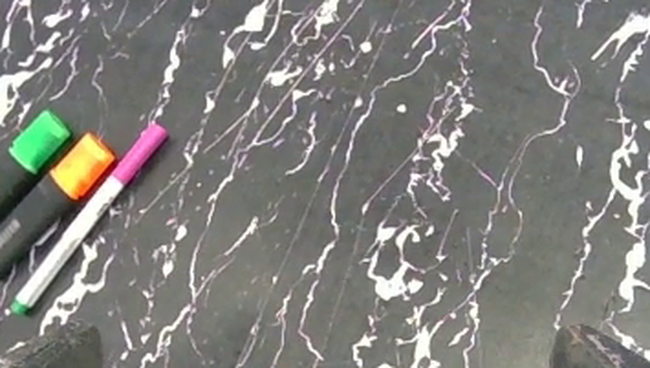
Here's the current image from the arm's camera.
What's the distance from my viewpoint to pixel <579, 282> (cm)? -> 37.7
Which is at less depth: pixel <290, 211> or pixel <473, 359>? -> pixel <473, 359>
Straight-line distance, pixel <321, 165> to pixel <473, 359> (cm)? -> 14.1
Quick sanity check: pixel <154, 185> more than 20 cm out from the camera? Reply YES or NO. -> YES
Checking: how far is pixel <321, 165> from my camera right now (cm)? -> 45.2
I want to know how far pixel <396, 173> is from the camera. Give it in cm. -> 43.5
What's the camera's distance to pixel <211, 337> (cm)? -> 43.5
